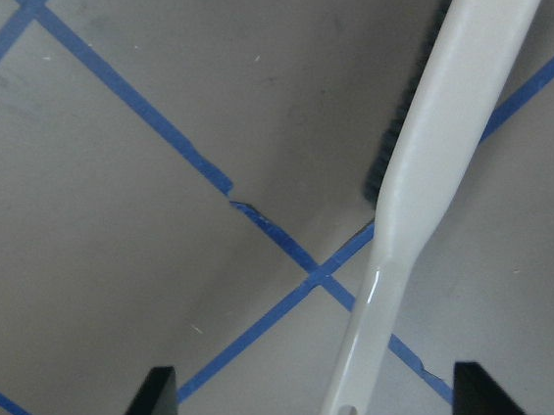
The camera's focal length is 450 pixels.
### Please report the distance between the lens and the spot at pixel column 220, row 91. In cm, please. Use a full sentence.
From the lens, the spot at pixel column 220, row 91 is about 26.9 cm away.

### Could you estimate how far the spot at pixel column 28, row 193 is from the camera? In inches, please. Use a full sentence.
The spot at pixel column 28, row 193 lies at roughly 11.4 in from the camera.

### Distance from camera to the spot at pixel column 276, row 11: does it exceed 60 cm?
no

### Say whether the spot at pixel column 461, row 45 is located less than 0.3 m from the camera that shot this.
yes

